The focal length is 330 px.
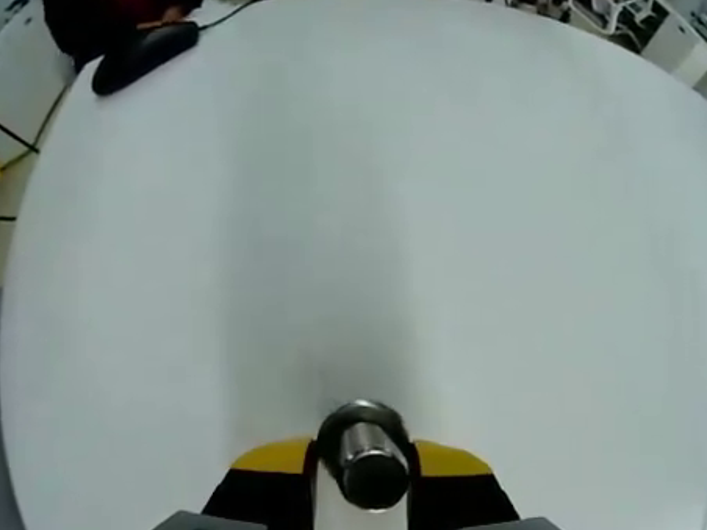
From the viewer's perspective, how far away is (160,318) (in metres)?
0.146

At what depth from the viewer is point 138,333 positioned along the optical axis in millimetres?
143

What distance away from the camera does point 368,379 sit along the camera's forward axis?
139 millimetres

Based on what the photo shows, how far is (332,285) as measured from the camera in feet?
0.504

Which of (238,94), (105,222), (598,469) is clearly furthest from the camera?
(238,94)

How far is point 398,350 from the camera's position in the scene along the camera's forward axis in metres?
0.144

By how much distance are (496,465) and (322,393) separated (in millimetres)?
90

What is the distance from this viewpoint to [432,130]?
190 millimetres

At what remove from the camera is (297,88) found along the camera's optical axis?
0.660 feet

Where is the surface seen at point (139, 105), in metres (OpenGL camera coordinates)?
(-0.167, 0.132, -0.203)

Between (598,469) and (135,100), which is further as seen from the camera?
(135,100)

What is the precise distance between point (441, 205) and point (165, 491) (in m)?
0.206

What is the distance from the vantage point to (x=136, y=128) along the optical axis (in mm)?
193

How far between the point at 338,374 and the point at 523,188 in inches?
5.86

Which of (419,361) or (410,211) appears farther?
(410,211)

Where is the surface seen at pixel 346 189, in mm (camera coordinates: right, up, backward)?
(-4, 40, -172)

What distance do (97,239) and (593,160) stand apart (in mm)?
343

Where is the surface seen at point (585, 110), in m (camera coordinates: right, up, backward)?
(0.200, 0.141, -0.215)

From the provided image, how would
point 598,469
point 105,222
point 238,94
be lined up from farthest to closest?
point 238,94
point 105,222
point 598,469

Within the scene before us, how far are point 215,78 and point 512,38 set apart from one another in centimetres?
27.5

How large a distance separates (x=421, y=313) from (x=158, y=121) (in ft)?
0.715

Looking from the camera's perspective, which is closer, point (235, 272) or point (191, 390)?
point (191, 390)

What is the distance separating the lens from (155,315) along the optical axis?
14.6cm
